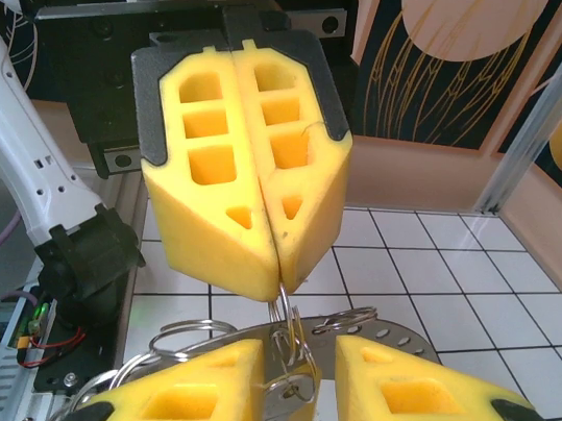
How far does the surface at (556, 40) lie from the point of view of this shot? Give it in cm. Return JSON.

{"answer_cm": 69.7}

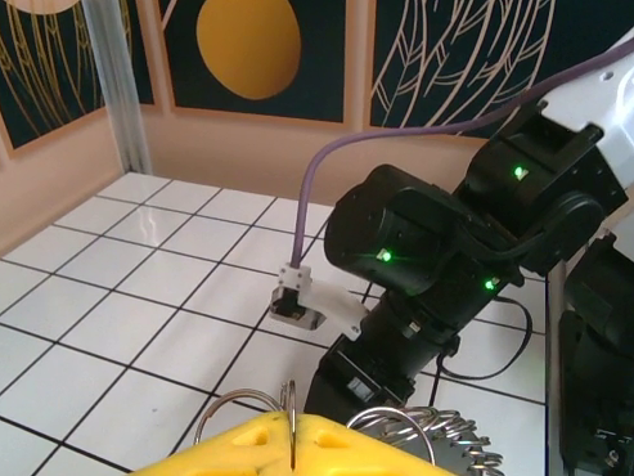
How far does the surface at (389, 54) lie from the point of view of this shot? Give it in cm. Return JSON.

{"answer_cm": 72.9}

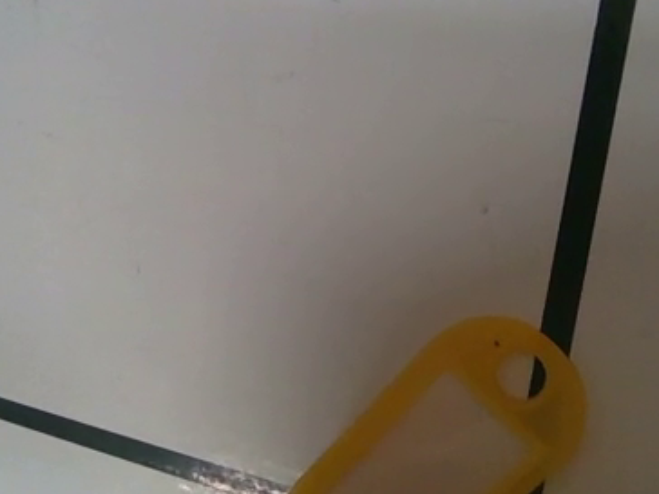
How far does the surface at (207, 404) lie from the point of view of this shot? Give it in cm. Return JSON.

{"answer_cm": 10.6}

